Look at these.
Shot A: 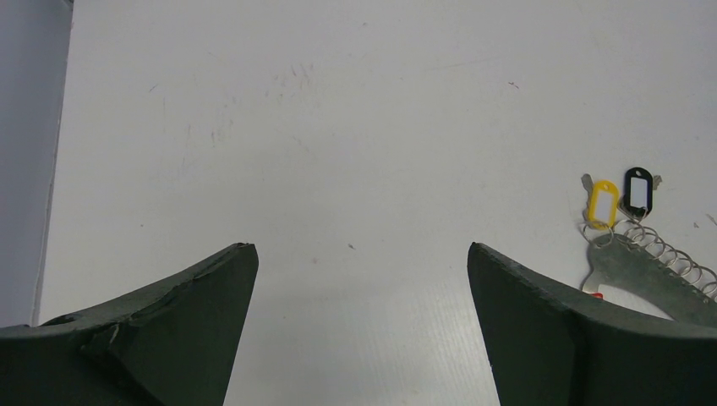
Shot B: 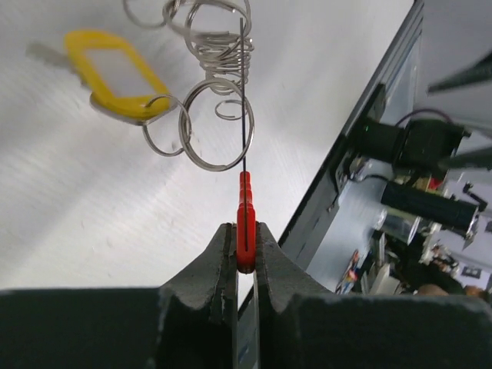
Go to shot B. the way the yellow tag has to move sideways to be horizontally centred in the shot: right.
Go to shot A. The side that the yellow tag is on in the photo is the right.
